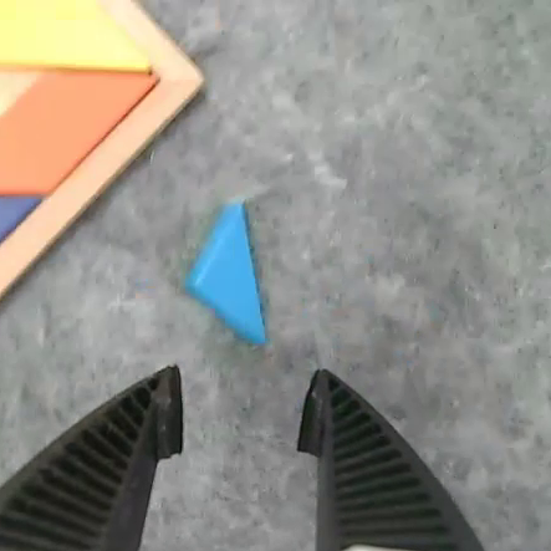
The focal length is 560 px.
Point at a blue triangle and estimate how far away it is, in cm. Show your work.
Position in the image: (230, 275)
Edge pixels: (186, 282), (255, 271)
Apparent span = √((255 − 186)² + (282 − 271)²) = 70 px
Actual span ≈ 2.4 cm
Depth = focal length × actual span ÷ apparent span = 560 × 2.4 ÷ 70 = 19.2 cm
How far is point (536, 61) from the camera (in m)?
0.214
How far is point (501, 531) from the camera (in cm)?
21.8
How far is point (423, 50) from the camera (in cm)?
20.4
